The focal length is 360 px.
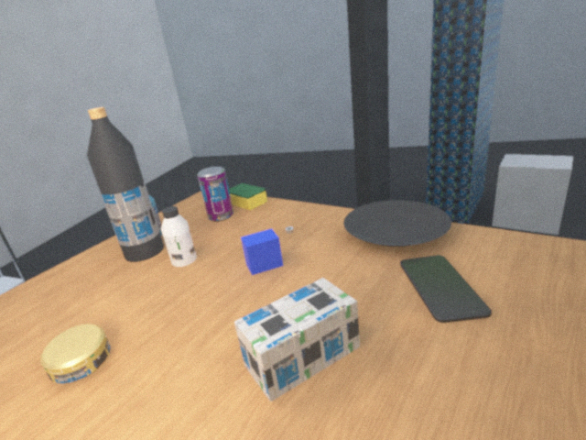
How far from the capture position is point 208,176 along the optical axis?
82.4 cm

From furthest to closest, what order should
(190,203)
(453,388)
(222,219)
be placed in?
1. (190,203)
2. (222,219)
3. (453,388)

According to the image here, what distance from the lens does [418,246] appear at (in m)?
0.677

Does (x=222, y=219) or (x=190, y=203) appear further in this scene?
(x=190, y=203)

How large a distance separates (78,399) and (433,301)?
0.490 metres

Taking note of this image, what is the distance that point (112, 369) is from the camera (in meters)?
0.477

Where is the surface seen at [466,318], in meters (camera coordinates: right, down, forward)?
(0.224, 0.128, 0.497)

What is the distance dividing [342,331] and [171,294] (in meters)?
0.325

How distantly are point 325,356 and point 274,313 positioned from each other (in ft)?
0.262

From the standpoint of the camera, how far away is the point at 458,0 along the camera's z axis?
1.940m

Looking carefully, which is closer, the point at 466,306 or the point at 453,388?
the point at 453,388

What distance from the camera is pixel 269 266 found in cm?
65.5

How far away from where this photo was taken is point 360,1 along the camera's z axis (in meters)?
1.728

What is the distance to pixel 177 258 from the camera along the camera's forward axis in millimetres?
696

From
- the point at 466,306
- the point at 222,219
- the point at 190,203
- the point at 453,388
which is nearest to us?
the point at 453,388

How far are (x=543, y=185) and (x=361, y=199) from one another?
3.184 ft

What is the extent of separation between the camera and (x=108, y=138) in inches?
25.50

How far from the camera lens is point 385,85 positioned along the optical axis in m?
2.070

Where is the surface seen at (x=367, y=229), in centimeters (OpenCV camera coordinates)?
(14.7, 2.0, 74.6)

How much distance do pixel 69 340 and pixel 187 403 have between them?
8.22 inches

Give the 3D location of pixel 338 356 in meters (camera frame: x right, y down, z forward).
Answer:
(0.054, 0.168, 0.455)

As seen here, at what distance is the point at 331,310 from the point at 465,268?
28.6cm
